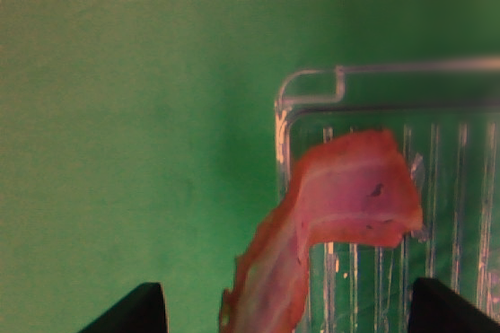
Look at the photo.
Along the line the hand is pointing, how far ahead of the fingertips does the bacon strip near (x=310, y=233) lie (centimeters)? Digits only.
6.7
